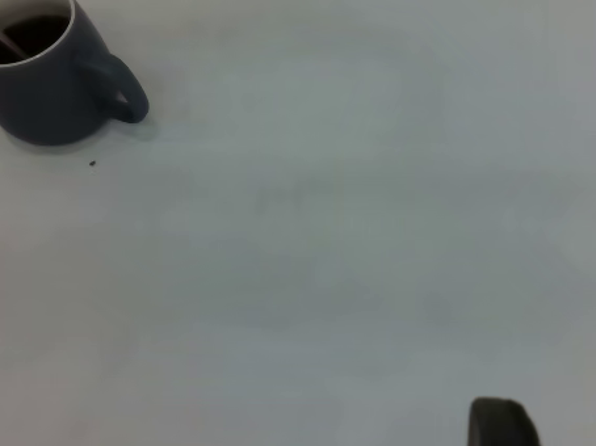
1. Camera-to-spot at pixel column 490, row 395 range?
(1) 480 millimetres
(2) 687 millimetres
1
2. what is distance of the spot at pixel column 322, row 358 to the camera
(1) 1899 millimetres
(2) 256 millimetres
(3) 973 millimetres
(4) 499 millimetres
4
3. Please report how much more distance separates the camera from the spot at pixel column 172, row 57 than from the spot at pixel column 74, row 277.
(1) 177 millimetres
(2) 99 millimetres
2
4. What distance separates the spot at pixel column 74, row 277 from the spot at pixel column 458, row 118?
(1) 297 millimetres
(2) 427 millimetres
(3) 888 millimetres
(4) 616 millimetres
1
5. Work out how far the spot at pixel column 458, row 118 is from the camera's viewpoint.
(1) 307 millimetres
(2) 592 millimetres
2
